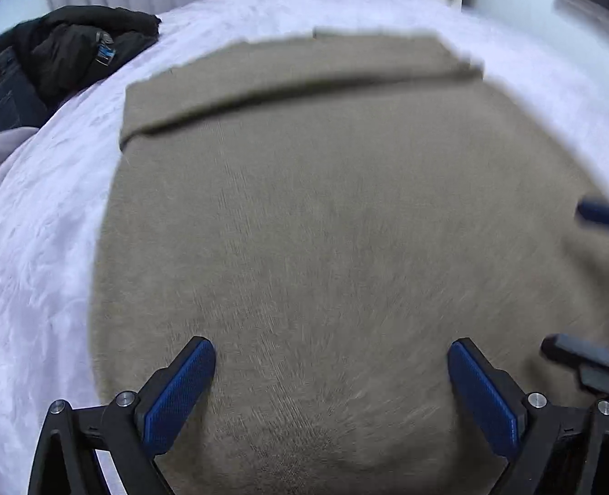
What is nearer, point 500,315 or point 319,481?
point 319,481

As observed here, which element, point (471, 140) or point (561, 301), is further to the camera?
point (471, 140)

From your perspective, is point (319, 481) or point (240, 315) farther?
point (240, 315)

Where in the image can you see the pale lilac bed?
(30, 243)

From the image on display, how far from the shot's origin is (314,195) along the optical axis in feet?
0.531

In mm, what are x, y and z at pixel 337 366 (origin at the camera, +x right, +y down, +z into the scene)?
(13, 50, 110)

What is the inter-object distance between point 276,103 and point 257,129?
0.152 ft

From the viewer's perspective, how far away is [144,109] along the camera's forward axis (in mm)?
243

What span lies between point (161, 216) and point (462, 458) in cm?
21.1

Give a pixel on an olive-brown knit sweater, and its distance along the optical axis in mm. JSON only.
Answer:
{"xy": [336, 229], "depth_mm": 147}

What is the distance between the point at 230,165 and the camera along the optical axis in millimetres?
185

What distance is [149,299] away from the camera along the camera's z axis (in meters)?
0.131

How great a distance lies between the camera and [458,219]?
0.146 meters

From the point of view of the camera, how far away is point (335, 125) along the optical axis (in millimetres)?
203

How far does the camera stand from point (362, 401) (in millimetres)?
101

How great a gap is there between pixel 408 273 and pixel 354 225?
3.8cm

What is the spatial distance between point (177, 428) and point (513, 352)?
0.148 metres

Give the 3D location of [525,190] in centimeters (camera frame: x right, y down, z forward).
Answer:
(15.8, -4.3, 15.5)

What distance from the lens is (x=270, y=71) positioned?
0.258 metres
